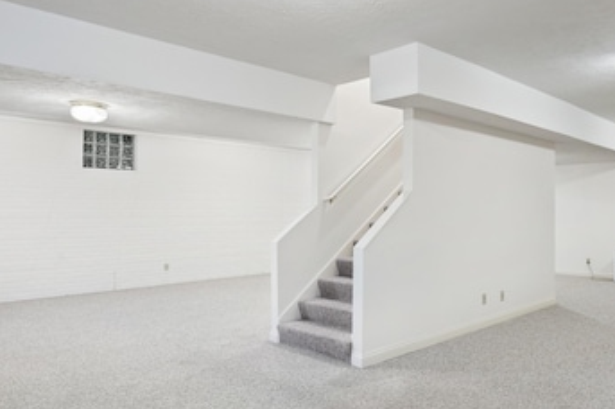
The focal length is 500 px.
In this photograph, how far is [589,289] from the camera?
23.9 feet

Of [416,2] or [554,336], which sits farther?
[554,336]

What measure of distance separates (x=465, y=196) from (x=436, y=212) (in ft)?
1.80

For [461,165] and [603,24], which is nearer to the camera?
[603,24]

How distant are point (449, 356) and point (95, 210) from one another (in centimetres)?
550

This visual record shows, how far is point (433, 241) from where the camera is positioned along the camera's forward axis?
4.54m

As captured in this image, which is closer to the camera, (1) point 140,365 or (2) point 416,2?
(2) point 416,2

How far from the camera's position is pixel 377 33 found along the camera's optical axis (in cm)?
358

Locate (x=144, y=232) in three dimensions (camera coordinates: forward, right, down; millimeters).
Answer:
(7927, -2453, 418)

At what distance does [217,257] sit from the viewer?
342 inches

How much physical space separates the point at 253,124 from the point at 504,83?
271cm

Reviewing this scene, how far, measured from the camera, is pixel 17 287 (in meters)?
6.79

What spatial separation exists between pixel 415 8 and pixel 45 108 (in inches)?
166

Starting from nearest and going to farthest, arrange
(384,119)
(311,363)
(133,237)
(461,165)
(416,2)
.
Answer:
(416,2)
(311,363)
(461,165)
(384,119)
(133,237)

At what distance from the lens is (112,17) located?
3.52m

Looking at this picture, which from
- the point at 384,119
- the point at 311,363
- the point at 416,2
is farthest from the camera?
the point at 384,119

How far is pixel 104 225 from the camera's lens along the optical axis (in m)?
7.55

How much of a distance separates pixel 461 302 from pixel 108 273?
5.17 meters

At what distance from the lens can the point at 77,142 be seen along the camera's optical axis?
7289 mm

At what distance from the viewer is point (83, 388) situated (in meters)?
3.61

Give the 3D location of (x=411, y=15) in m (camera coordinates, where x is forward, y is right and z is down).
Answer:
(3.22, 0.70, -1.25)

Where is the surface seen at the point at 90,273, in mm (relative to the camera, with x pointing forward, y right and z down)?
(7406, -3021, 968)

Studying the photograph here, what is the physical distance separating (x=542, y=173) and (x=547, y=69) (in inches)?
87.7
